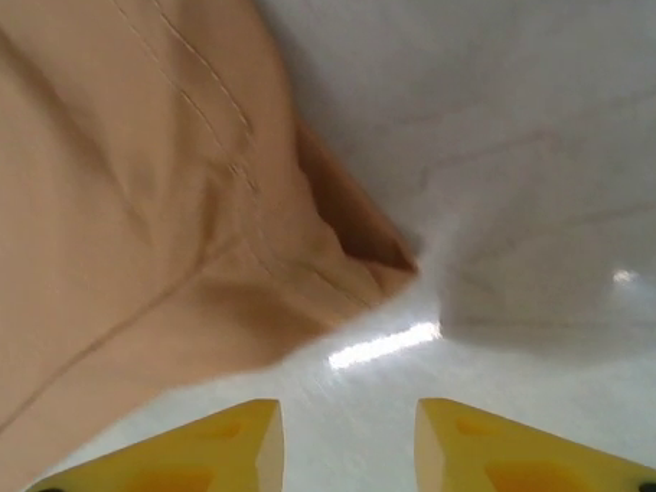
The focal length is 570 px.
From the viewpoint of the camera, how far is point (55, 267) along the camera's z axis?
122 mm

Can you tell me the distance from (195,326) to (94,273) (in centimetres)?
2.5

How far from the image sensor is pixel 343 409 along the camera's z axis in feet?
0.392

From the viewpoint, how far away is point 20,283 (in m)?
0.128

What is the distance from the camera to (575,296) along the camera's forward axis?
0.300 ft

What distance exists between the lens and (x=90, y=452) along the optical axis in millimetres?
156

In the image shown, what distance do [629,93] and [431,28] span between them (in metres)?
0.028

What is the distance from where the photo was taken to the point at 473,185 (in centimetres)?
8.7

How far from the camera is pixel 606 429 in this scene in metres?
0.103

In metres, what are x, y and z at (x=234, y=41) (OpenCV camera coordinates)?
(-0.015, -0.032, 0.087)

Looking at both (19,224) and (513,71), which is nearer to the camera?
(513,71)

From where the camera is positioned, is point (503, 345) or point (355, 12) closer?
point (355, 12)

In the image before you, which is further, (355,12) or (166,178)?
(166,178)

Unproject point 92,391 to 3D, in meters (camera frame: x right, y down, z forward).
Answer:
(-0.057, 0.035, 0.140)

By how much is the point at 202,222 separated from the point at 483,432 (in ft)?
0.194

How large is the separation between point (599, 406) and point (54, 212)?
11.0 cm

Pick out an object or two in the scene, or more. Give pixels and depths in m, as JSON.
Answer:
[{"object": "shirt", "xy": [56, 155], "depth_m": 0.108}]

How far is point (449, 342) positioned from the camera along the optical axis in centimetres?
10.3
